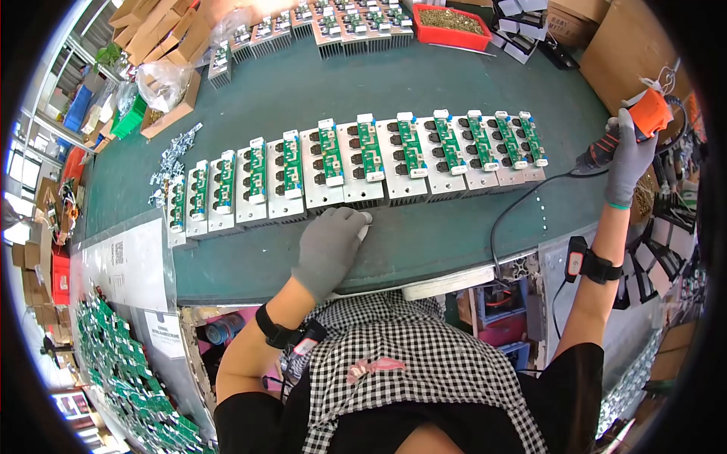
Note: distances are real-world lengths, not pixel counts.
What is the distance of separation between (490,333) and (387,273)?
0.644 metres

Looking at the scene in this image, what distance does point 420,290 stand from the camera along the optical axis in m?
0.386

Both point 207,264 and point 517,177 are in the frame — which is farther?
point 207,264

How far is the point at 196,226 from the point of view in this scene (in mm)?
336

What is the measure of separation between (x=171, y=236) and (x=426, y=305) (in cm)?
54.8

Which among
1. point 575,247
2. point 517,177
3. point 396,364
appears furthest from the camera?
point 517,177

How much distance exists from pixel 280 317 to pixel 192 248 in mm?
266

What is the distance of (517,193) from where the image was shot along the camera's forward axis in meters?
0.354

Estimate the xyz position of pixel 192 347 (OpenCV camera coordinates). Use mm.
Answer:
(-365, 283, 350)

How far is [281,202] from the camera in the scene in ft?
1.090

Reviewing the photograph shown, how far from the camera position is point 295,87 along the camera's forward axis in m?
0.437

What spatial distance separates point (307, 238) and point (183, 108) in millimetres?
512

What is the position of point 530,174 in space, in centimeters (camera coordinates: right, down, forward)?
(29.0, -7.3, 31.4)

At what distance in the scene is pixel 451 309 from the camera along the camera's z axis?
1.008 metres

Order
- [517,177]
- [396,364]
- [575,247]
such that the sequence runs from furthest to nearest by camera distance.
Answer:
1. [517,177]
2. [575,247]
3. [396,364]

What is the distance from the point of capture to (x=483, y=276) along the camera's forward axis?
0.382 m

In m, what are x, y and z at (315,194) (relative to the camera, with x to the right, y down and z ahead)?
(-0.063, -0.034, 0.331)

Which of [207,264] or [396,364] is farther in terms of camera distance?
[207,264]

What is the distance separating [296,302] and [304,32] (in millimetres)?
646

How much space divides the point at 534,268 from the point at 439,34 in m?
0.556

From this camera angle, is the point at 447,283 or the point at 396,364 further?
the point at 447,283

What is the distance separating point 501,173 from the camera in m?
0.318

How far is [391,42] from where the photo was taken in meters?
0.434
